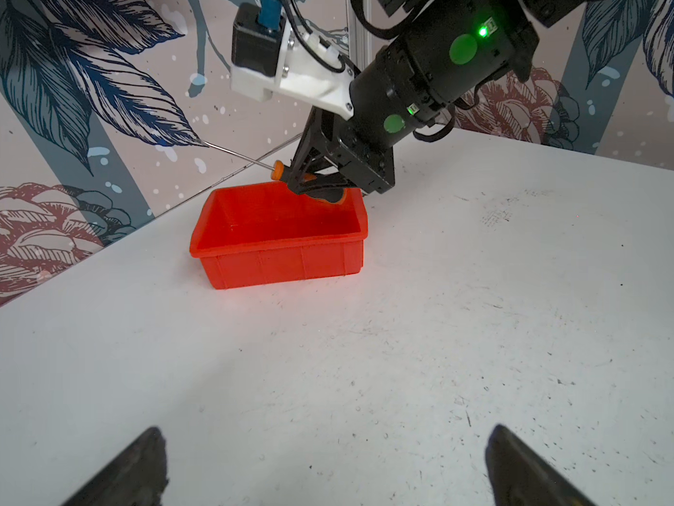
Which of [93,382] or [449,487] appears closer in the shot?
[449,487]

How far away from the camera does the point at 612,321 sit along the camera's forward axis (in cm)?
31.8

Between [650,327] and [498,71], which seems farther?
[650,327]

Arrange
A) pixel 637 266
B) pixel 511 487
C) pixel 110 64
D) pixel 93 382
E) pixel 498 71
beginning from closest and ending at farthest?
1. pixel 511 487
2. pixel 498 71
3. pixel 93 382
4. pixel 637 266
5. pixel 110 64

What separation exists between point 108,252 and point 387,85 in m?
0.444

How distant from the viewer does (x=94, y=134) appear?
45.1 cm

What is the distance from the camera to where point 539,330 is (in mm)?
316

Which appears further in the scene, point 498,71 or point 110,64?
point 110,64

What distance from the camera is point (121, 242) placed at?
469 mm

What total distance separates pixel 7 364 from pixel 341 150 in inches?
16.03

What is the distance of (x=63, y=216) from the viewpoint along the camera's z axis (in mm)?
449

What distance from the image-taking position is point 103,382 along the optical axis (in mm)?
305

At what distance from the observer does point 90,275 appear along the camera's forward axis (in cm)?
42.2

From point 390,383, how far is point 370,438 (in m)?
0.048

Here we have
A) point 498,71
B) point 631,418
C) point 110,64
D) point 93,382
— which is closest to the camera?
point 498,71

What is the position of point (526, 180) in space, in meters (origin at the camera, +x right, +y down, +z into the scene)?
(0.284, -0.102, 0.504)

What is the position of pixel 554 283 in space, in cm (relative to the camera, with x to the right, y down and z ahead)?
(23.1, 3.0, 35.6)

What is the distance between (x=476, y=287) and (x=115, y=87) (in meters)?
0.545

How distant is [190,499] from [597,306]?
397 mm

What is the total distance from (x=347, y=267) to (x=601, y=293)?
261mm

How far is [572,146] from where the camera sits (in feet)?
2.028

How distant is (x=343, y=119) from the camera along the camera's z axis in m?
0.243

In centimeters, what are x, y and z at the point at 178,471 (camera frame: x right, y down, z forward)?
(-12.4, 15.9, 24.6)
